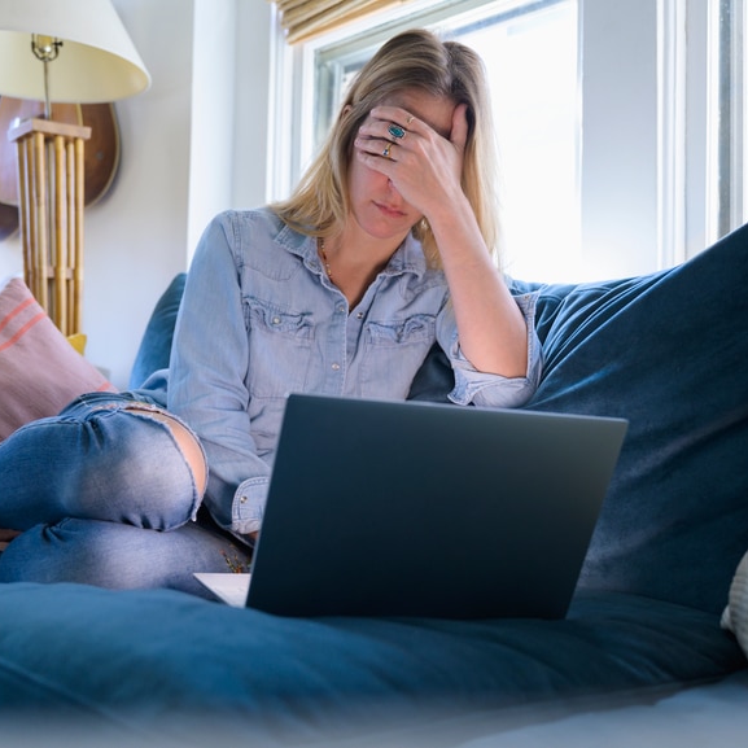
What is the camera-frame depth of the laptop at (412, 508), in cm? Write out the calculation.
Edge pixels: (197, 575), (572, 597)
Real span across the view ≈ 27.8 cm
Span in pixels = √((572 − 197)² + (597 − 575)²) = 376 px
Focal length ≈ 1000 px
Depth = focal length × real span ÷ span in pixels = 1000 × 27.8 ÷ 376 = 73.9 cm
